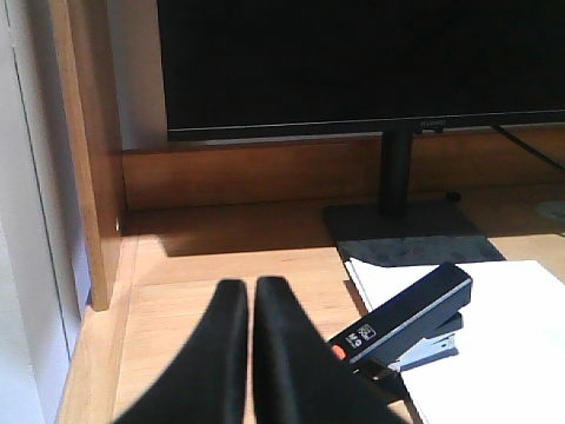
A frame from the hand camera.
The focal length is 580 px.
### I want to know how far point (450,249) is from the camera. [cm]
Point (450,249) sits about 66.0 cm away.

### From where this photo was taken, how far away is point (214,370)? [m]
Depth: 0.083 m.

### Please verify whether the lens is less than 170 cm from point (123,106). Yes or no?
yes

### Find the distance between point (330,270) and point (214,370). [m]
roughly 0.554 m

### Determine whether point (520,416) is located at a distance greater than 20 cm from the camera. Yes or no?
yes

